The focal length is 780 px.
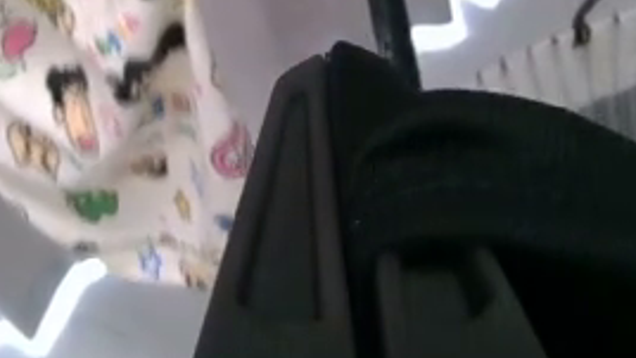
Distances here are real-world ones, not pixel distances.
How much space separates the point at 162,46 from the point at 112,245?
0.896 feet

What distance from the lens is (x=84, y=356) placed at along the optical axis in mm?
1306

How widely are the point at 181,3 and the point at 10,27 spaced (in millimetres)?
142

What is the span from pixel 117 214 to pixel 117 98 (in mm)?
190

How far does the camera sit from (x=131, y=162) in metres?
0.557

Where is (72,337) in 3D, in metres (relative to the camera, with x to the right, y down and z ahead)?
(-0.422, 0.271, 1.331)

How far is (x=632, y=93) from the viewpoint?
1083 mm

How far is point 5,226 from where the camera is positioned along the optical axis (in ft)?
3.965

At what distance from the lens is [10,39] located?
497mm

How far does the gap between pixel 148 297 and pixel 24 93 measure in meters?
0.892

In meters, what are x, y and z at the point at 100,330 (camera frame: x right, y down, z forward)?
(-0.373, 0.258, 1.333)

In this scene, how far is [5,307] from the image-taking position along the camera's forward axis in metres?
1.279

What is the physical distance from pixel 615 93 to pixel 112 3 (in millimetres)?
836

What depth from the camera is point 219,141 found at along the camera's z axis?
1.656 ft

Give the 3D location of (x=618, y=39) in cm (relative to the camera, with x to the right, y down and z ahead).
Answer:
(37.9, -18.0, 100.3)

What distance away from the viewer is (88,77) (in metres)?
0.479

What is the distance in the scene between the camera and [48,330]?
1324 millimetres
